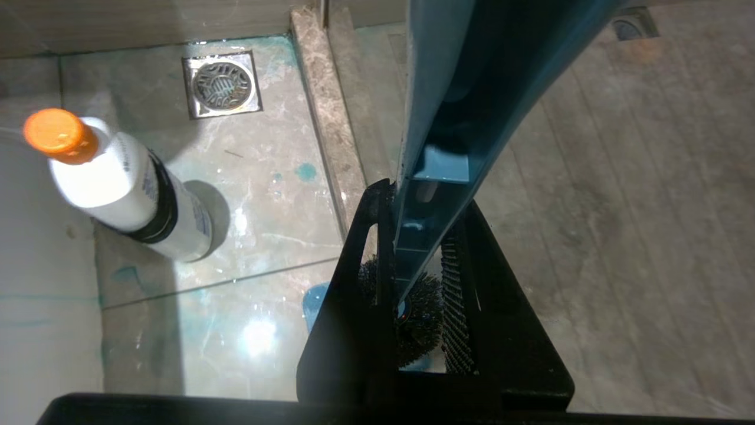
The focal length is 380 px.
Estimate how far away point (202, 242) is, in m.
0.444
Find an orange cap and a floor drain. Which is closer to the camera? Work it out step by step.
Orange cap: at (56, 133), depth ~ 23.5 cm
Floor drain: at (221, 77), depth ~ 54.7 cm
Comparison: 23.5 < 54.7
Closer: orange cap
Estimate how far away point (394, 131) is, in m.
0.564
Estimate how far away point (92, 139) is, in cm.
25.2
